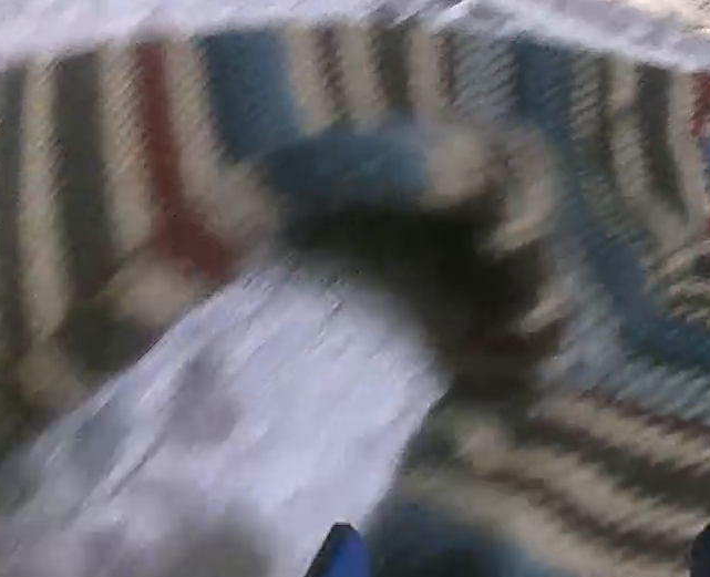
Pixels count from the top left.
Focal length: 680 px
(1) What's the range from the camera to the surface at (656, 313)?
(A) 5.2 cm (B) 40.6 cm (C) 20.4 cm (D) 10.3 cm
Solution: (C) 20.4 cm
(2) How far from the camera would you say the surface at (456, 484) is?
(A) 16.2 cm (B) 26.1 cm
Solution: (A) 16.2 cm
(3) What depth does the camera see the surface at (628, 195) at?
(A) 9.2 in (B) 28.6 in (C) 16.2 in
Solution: (A) 9.2 in
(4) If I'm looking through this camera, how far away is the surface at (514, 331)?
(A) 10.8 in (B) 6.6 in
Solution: (B) 6.6 in
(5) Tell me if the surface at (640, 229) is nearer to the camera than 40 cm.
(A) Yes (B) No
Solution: (A) Yes
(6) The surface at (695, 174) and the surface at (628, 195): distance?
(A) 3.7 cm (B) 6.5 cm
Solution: (A) 3.7 cm
